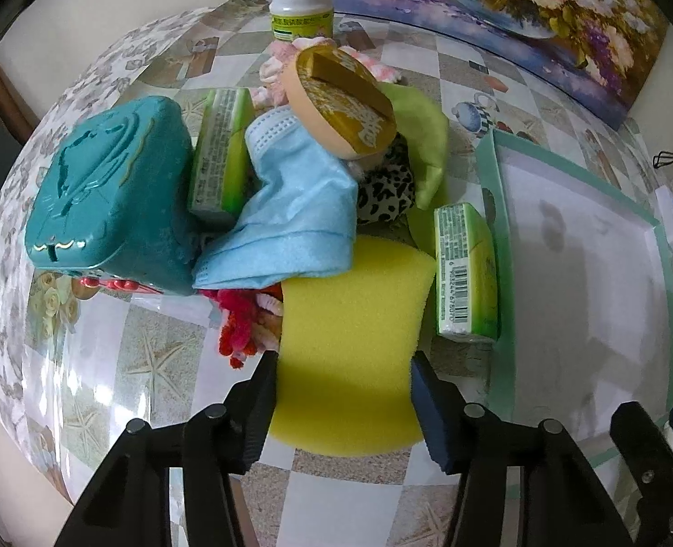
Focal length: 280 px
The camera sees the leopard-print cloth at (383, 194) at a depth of 13.9 cm.
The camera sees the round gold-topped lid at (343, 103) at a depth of 8.3 cm.
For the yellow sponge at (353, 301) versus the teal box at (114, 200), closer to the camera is the teal box.
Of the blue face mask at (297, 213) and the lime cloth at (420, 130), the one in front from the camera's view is the blue face mask.
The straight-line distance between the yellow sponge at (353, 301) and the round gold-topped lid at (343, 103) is 7.7 cm.
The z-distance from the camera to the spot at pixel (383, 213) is 13.9 cm.
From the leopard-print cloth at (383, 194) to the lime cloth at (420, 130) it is 4.8 cm.
